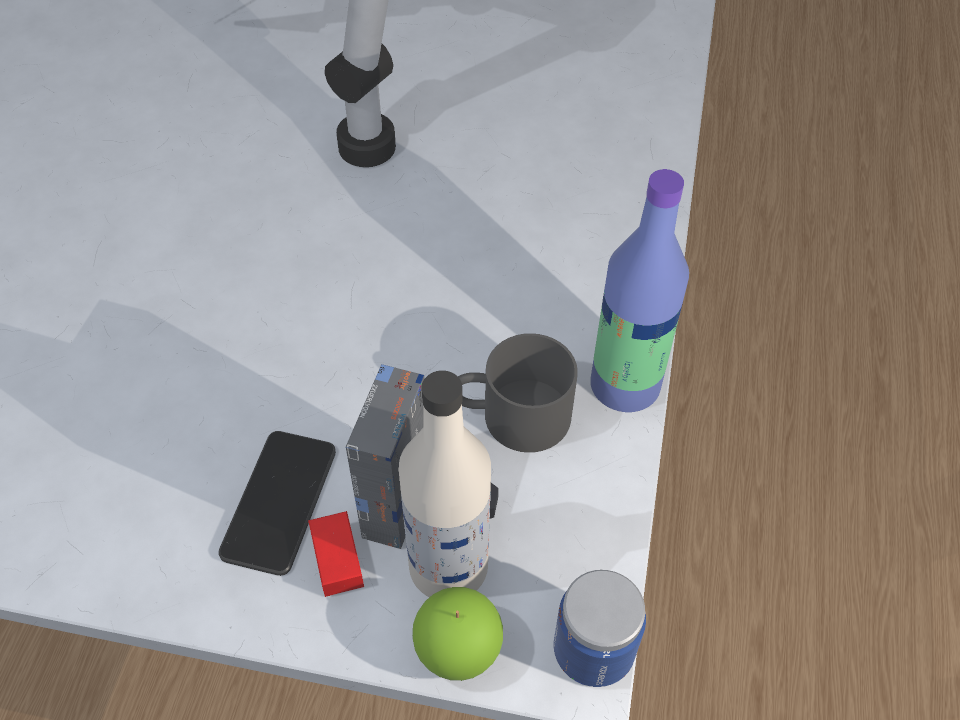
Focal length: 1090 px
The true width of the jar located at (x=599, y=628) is 73 mm.
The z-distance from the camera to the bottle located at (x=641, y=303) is 1001 mm.
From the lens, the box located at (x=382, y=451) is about 916 mm away.
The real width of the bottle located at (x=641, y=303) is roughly 73 mm.
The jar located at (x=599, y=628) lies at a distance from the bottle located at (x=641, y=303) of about 296 mm.
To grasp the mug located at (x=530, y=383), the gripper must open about 114 mm.
